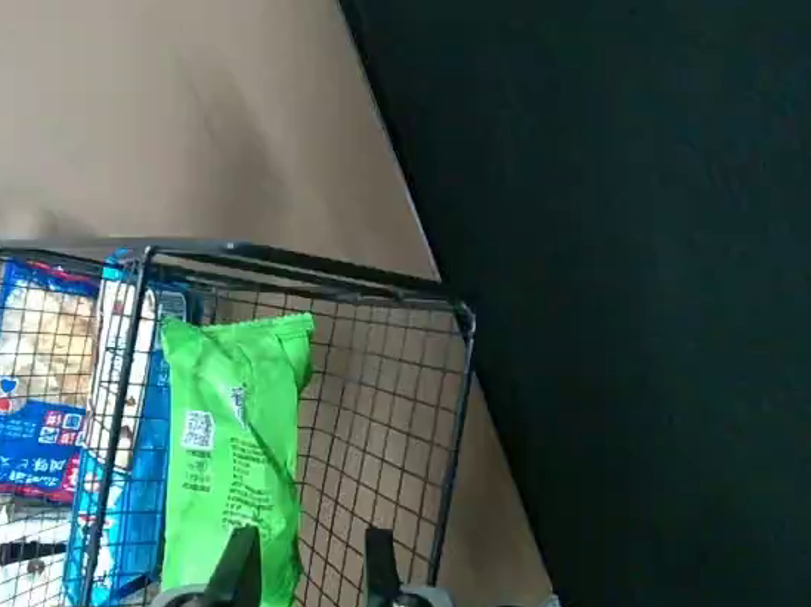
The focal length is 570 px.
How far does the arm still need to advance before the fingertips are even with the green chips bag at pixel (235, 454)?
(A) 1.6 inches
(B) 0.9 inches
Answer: B
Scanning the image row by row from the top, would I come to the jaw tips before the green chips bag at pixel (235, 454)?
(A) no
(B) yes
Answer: A
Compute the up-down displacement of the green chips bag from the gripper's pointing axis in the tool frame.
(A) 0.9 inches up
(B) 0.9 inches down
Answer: A
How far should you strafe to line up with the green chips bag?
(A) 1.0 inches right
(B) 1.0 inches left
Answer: B
